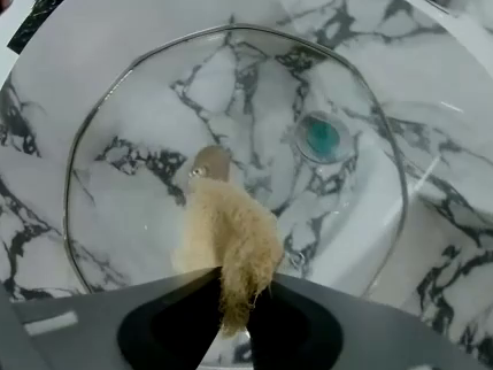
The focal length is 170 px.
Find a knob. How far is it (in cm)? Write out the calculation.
Location: (209, 166)
Opposite edges: (194, 159), (230, 164)
Apparent size = sqrt((230 - 194)**2 + (164 - 159)**2) = 36 px
Physical size ~ 4.1 cm
Depth = focal length * physical size / apparent size = 170 * 4.1 / 36 = 19.4 cm
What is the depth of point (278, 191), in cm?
16.7
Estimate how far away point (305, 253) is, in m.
0.152
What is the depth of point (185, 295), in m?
0.069
